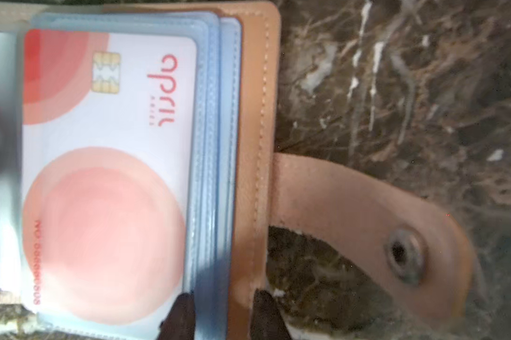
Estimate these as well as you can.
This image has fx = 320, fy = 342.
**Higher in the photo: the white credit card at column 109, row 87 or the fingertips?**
the white credit card at column 109, row 87

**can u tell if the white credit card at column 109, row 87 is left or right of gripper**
left

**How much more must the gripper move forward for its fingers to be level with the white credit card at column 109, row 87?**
1.8 centimeters

